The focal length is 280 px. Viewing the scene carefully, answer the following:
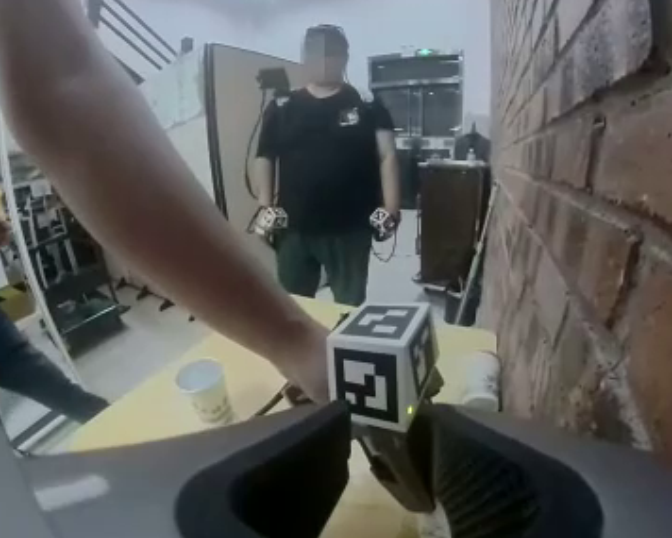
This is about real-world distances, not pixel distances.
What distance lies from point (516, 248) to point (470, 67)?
5.364m

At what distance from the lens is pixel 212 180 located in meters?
1.639

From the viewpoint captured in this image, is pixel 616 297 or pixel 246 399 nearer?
pixel 616 297

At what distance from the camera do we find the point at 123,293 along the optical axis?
272.5 centimetres

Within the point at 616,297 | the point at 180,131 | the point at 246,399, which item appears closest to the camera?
the point at 616,297

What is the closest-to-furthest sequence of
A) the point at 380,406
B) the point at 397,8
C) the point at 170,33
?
the point at 380,406, the point at 170,33, the point at 397,8

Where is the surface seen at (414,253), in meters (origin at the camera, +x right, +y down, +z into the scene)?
(0.907, -0.178, 3.229)

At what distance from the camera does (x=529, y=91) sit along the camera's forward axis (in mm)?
332

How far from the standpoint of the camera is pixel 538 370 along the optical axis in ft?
0.663

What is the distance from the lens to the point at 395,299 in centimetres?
228.1

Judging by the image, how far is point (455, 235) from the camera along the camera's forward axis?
1892 millimetres

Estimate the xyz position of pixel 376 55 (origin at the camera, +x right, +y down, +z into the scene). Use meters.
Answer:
(0.616, -3.962, 4.517)

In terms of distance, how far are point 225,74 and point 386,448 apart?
1.927 m

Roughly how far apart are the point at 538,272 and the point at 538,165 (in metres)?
0.139

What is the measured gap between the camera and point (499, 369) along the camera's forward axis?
1.302 feet

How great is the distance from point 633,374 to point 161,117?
2.404m

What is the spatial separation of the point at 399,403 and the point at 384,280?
98.44 inches

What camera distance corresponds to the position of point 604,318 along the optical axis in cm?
10.1

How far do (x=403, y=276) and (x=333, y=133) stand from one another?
1922mm

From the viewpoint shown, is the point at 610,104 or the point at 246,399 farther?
the point at 246,399

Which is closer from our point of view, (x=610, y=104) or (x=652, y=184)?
(x=652, y=184)

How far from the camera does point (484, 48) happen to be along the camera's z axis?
3719 millimetres

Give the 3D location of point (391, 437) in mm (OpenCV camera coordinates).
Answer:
(37, 122, 187)
